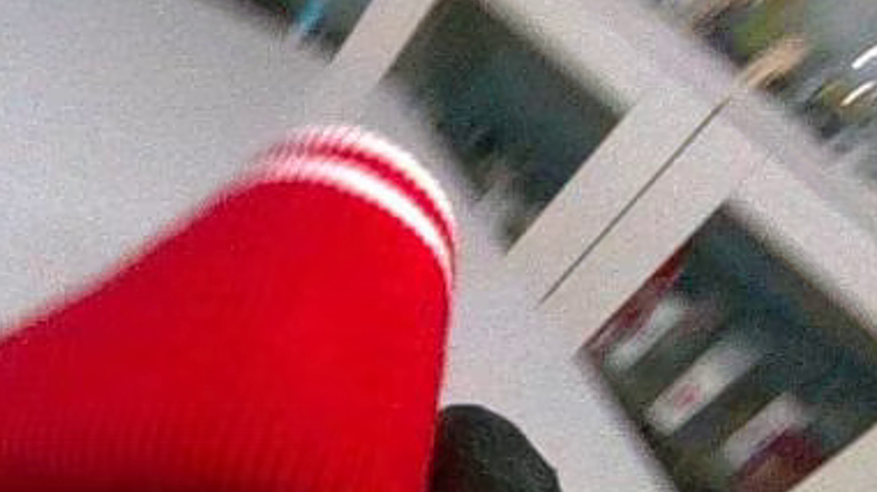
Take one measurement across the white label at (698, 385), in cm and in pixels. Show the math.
True size ~ 12.9 cm
Endpoints: (652, 426), (747, 342)
Apparent size = sqrt((747 - 652)**2 + (426 - 342)**2) = 127 px
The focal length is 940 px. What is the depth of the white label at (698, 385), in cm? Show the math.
Distance = focal length * true size / apparent size = 940 * 12.9 / 127 = 95.5 cm
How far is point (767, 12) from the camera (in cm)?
109.9
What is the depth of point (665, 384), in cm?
98.8
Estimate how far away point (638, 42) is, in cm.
90.5
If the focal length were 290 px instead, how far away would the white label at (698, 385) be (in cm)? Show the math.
Distance = focal length * true size / apparent size = 290 * 12.9 / 127 = 29.5 cm
